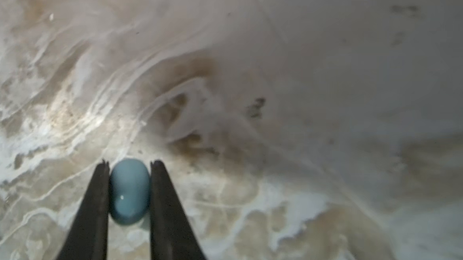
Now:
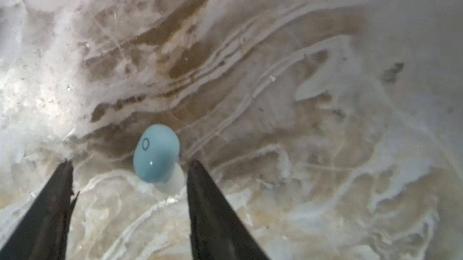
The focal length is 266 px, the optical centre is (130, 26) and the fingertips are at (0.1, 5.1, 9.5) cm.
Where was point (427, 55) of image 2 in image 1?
[286, 87]
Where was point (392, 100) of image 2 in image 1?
[263, 135]
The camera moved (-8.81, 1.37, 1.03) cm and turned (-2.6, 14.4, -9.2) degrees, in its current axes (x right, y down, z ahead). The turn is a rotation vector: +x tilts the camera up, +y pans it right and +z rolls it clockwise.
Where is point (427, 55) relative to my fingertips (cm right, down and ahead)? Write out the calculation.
In image 1: (286, 87)
Lens distortion: small
Without the rotation = (286, 87) rotated by (2.6, -14.4, 9.2) degrees = (196, 86)
Disparity in x = 196 - 427 = -231 px
Pixels from centre = 196 - 130 = 66 px
Depth = (focal length · move right - pixels from centre · move ahead) / disparity = (266 · (-8.81) - 66 · 1.03) / (-231) = (-2343.46 - 67.98) / (-231) = -2411.44 / (-231) = 10.4 cm
Right of the camera = (x - centre x) · depth / focal length = (427 - 130) · 10.4 / 266 = 11.6 cm
Down from the camera = (y - centre y) · depth / focal length = (55 - 26) · 10.4 / 266 = 1.1 cm
From the fingertips = (right, down, depth) - fingertips = (11.6, 1.1, 10.4) - (0.1, 5.1, 9.5) = (11.5, -4.0, 0.9) cm
Between the fingers? no
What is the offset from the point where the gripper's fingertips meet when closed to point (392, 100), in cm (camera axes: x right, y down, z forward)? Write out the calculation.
In image 1: (263, 135)
Lens distortion: small
Without the rotation = (263, 135) rotated by (2.6, -14.4, 9.2) degrees = (170, 126)
Disparity in x = 170 - 392 = -222 px
Pixels from centre = 170 - 130 = 40 px
Depth = (focal length · move right - pixels from centre · move ahead) / disparity = (266 · (-8.81) - 40 · 1.03) / (-222) = (-2343.46 - 41.2) / (-222) = -2384.66 / (-222) = 10.7 cm
Right of the camera ≈ 10.6 cm
Down from the camera ≈ 2.8 cm
From the fingertips = (right, down, depth) - fingertips = (10.6, 2.8, 10.7) - (0.1, 5.1, 9.5) = (10.5, -2.3, 1.2) cm
Between the fingers? no
